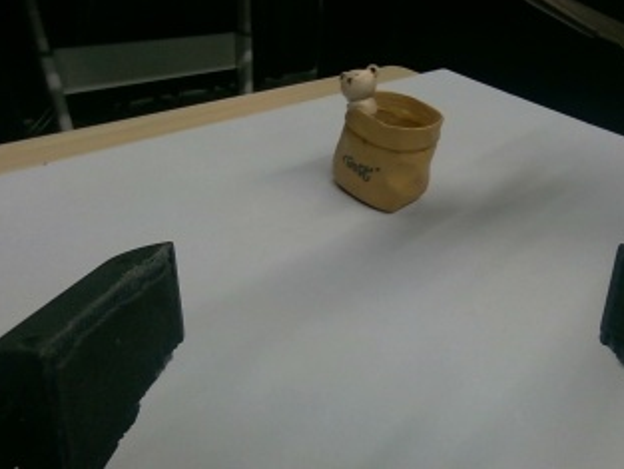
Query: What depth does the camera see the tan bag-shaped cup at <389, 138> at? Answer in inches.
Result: 12.8 in
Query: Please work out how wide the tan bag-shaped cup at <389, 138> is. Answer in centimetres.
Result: 7.5 cm
